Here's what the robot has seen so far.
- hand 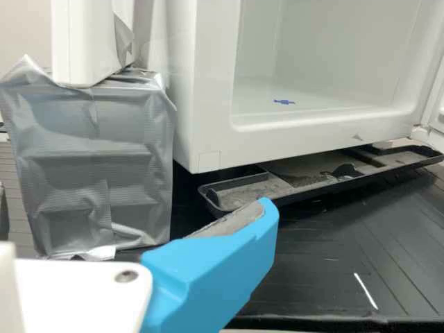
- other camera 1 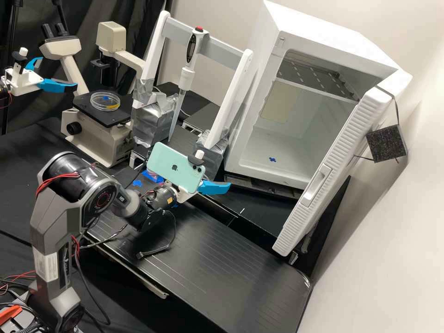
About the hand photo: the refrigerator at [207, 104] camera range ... 8.5 inches.
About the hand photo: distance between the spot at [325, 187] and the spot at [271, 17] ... 17.4 inches.
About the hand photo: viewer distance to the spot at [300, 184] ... 10.9 inches.
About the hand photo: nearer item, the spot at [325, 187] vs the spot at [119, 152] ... The spot at [119, 152].
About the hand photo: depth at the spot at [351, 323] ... 6.8 inches.
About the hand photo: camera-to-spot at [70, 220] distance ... 7.6 inches.
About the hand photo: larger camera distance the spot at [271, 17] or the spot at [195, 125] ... The spot at [271, 17].
